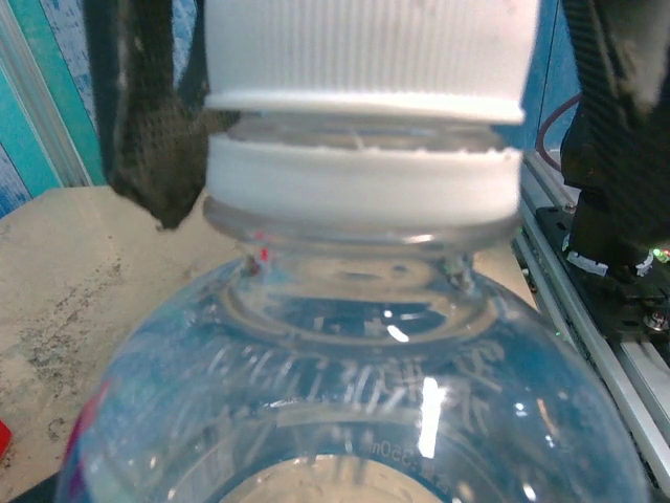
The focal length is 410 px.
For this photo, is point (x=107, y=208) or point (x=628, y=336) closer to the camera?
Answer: point (x=628, y=336)
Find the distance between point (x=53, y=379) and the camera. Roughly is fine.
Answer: about 32 cm
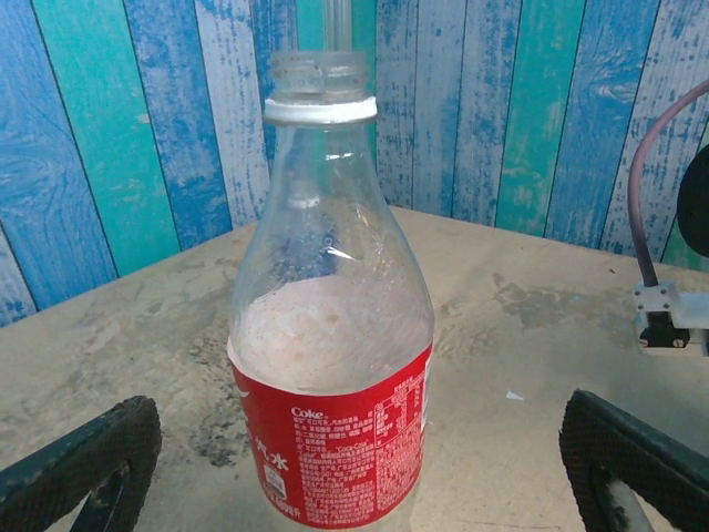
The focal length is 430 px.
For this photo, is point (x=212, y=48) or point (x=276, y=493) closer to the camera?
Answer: point (x=276, y=493)
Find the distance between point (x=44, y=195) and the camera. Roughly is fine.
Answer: about 47 cm
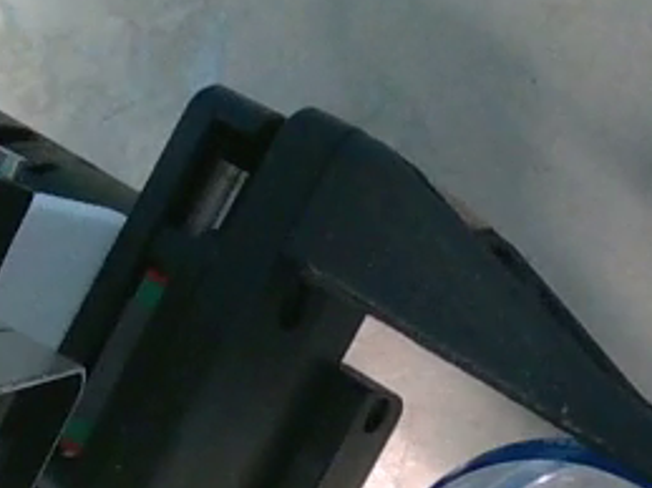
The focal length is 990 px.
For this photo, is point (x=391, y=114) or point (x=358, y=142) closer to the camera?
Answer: point (x=358, y=142)
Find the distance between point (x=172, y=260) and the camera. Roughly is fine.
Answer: about 15 cm
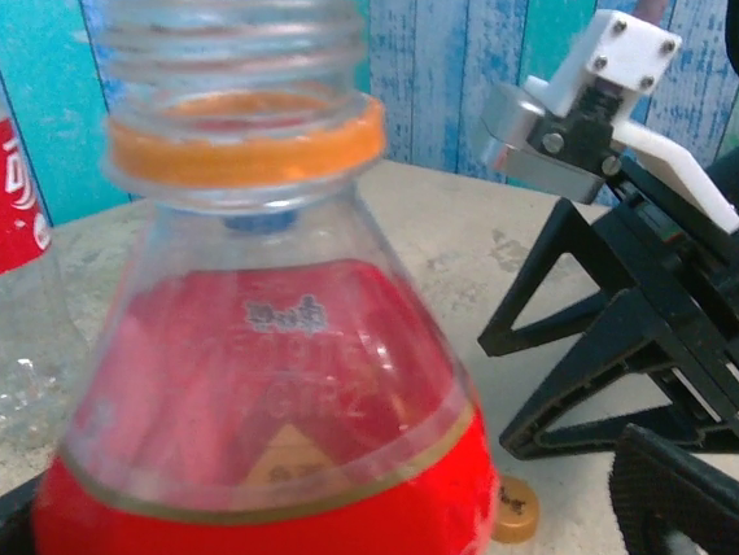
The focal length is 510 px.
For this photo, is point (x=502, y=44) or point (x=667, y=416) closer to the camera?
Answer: point (x=667, y=416)
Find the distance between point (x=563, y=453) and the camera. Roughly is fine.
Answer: about 19 cm
